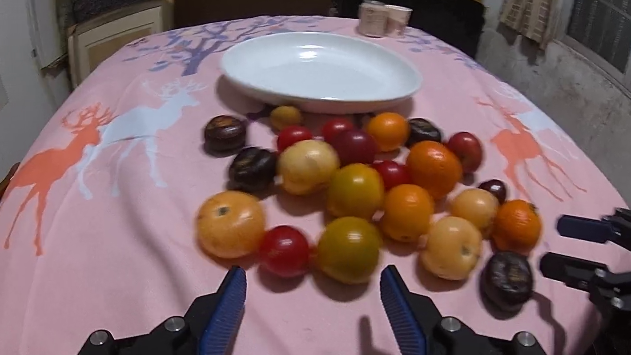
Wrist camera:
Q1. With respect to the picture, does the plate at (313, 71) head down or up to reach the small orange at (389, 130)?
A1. down

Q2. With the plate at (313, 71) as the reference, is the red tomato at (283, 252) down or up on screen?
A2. down

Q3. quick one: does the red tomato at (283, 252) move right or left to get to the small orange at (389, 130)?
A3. right

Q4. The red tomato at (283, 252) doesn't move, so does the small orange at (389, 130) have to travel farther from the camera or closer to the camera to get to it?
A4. closer

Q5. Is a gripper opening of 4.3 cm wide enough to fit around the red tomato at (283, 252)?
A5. yep

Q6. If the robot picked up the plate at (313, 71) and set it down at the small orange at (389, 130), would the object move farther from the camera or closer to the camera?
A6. closer

